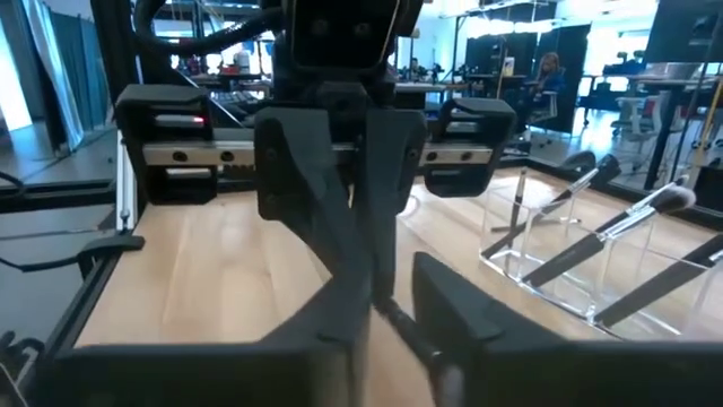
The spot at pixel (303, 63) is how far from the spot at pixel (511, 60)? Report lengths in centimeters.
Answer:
~474.5cm
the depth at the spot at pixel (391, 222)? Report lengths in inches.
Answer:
~5.4in
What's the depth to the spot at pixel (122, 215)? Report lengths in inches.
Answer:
~18.3in
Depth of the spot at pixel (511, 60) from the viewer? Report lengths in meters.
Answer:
~4.252m
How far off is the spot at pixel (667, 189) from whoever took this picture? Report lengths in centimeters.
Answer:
~29.1cm
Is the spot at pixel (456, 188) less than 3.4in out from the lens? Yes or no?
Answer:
no
